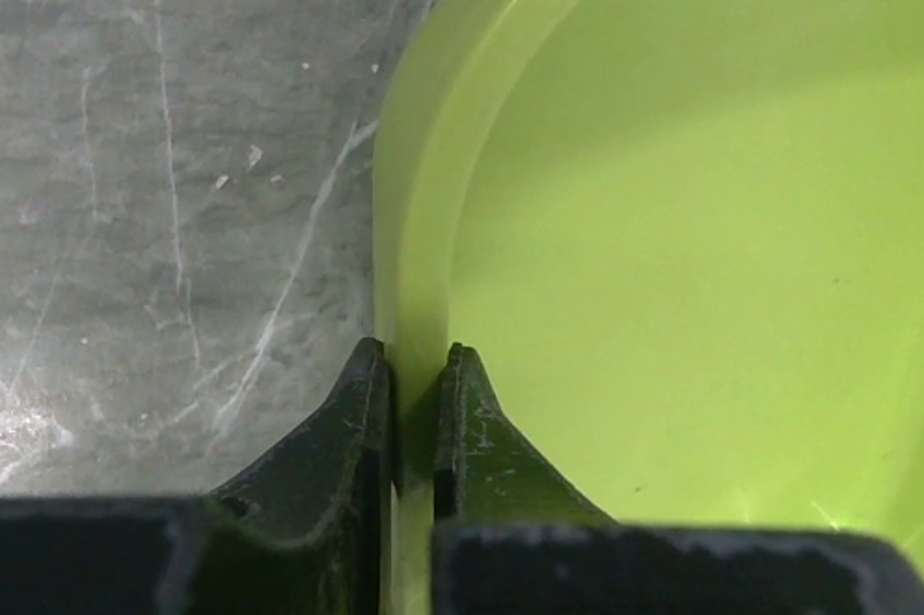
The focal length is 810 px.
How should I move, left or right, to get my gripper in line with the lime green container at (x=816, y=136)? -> right
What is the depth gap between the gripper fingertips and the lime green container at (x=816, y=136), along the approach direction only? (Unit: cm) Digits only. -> 10
